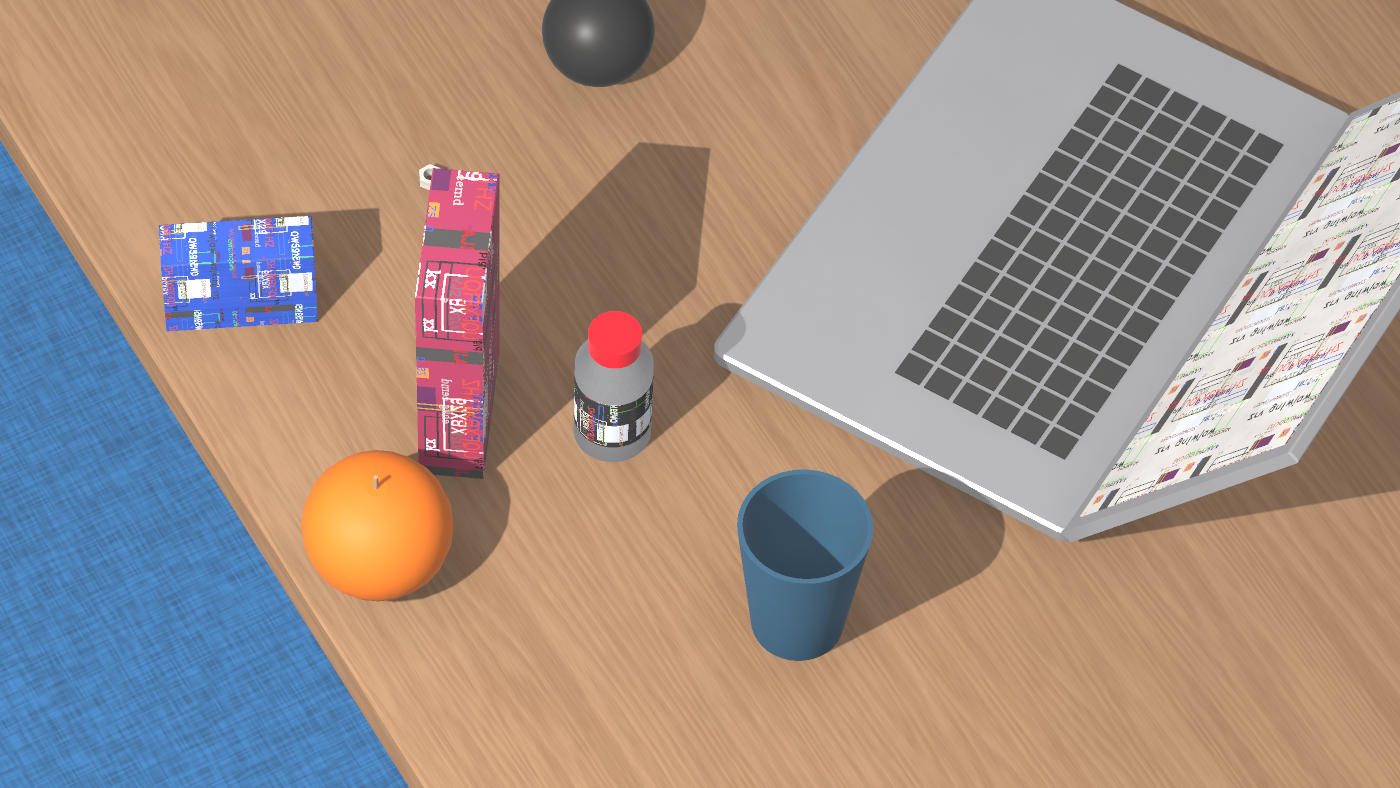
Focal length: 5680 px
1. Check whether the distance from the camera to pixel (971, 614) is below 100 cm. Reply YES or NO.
NO
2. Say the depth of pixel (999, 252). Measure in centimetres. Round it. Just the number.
328
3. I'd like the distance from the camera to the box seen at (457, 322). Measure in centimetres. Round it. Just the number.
308
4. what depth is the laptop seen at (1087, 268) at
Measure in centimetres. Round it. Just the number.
328
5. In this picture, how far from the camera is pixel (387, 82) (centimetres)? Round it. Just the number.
336
